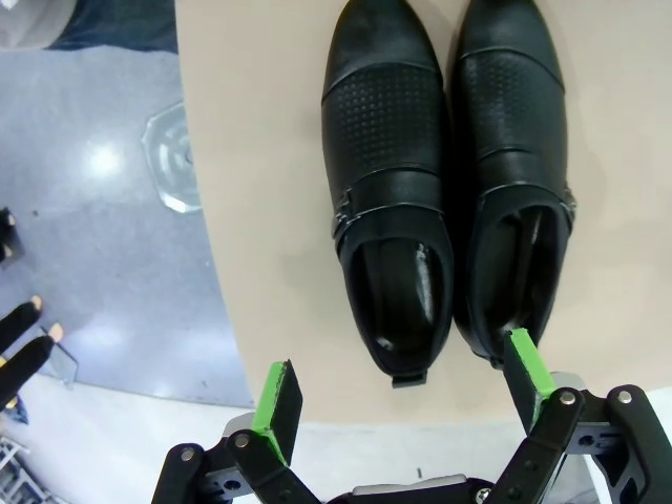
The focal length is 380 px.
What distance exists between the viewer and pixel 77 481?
244.7cm

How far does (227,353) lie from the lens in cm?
152.4

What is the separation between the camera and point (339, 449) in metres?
1.67

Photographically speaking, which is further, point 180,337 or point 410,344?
point 180,337

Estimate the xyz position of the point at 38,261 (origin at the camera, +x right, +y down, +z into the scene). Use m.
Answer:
(-1.556, 0.020, 1.552)

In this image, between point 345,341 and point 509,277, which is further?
point 345,341

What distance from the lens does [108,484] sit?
227.3 centimetres

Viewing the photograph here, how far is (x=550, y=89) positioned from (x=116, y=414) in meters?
2.43

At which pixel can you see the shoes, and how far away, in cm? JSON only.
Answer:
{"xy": [441, 189], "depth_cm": 21.0}

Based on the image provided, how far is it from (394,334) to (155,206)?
1.33 m

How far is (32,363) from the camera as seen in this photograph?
1.45 meters

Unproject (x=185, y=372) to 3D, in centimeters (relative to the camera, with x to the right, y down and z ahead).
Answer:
(-70.2, 52.6, 161.4)

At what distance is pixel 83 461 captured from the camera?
2.22 meters

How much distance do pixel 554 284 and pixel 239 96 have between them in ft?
0.90

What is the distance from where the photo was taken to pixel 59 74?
1175mm

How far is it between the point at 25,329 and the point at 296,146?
213.4 cm

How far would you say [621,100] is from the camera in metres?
0.24

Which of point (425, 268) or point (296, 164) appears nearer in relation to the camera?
point (425, 268)
